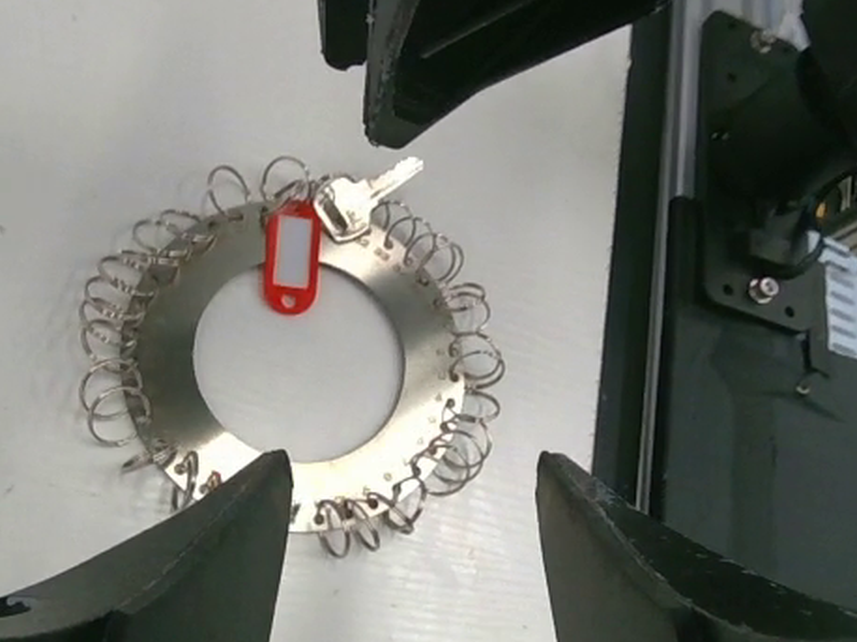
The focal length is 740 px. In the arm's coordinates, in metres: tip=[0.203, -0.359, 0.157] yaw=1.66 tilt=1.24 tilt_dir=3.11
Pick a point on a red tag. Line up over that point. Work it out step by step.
Red tag: at (290, 259)
Going straight down, the gripper lands at: (289, 546)
Offset right in the image ≈ -0.007 m
Offset up in the image ≈ 0.117 m
Image right, in the arm's axes = (cos(yaw), sin(yaw)) = (cos(1.66), sin(1.66)) = (-0.089, 0.996)
Image up, in the arm's axes = (-sin(yaw), cos(yaw)) = (-0.996, -0.089)
Move = offset right × image right + offset up × image up = -0.007 × (-0.089, 0.996) + 0.117 × (-0.996, -0.089) = (-0.116, -0.017) m
New position = tip + move = (0.203, -0.359) + (-0.116, -0.017) = (0.087, -0.376) m
Length of the move = √((-0.116)² + (-0.017)²) = 0.117 m
Lined up before moving (within 0.02 m)? 0.117 ≥ 0.02, so no
